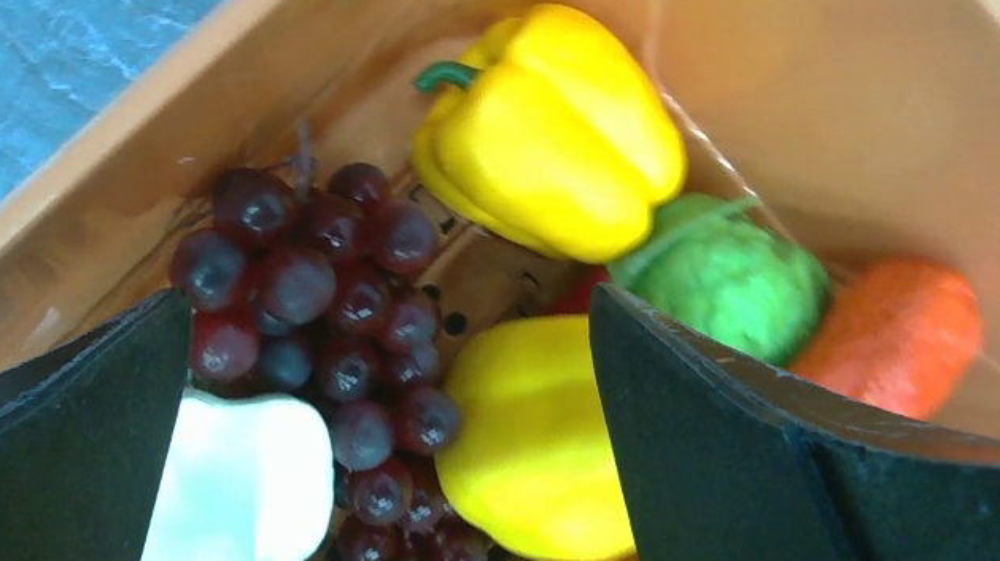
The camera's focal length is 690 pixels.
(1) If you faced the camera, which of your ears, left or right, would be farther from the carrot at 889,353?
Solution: Right.
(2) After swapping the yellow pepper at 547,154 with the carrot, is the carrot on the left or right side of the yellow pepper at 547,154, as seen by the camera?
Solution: Left.
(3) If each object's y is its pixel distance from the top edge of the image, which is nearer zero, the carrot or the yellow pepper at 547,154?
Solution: The yellow pepper.
